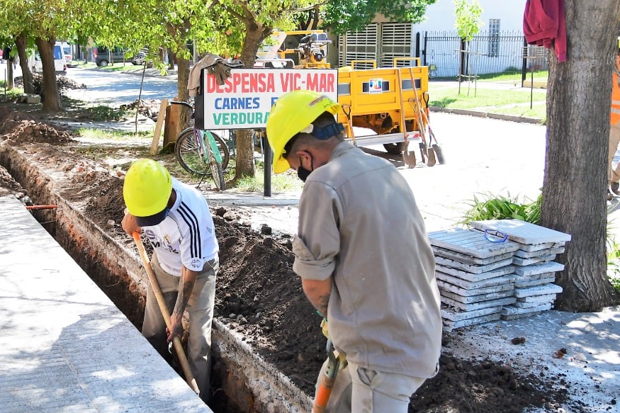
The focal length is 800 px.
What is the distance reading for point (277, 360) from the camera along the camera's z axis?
5.23 m

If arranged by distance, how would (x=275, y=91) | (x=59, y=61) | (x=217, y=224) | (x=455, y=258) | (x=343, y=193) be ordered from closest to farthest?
(x=343, y=193), (x=455, y=258), (x=217, y=224), (x=275, y=91), (x=59, y=61)

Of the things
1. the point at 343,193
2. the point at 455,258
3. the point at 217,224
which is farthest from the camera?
the point at 217,224

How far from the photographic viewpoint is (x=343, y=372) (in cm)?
372

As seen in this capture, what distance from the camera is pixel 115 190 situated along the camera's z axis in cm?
958

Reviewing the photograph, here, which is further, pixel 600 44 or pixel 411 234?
pixel 600 44

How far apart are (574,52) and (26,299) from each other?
4664 mm

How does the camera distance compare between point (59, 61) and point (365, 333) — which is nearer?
point (365, 333)

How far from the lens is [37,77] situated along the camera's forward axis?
3700cm

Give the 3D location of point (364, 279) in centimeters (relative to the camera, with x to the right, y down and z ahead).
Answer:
(21, 28, 309)

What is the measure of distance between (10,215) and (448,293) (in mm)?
5551

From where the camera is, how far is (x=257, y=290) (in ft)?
20.9

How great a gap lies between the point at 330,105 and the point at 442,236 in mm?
3001

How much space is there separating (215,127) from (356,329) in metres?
7.29

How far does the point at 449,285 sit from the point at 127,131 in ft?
45.6

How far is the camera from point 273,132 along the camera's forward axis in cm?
322

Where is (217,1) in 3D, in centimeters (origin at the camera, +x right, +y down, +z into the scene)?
(-131, -290, 1144)

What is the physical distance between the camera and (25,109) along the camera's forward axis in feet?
76.6

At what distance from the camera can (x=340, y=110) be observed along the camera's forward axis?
3670mm

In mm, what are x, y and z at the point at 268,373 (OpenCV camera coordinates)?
(-265, 1078, 5145)

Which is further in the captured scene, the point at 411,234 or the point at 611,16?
the point at 611,16

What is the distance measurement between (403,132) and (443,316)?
867 centimetres

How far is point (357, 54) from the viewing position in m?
39.2
